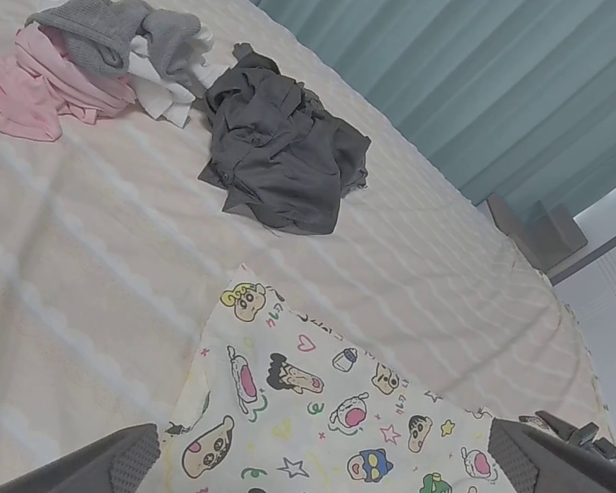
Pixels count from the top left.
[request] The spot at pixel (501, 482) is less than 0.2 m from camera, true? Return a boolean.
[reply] false
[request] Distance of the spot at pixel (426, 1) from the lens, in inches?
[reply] 45.6 in
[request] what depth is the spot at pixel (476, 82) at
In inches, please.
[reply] 50.5 in
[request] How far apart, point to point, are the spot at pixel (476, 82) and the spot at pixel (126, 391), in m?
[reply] 1.535 m
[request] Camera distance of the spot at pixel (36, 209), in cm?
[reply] 27.9 cm
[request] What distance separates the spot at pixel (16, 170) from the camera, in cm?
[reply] 28.3 cm
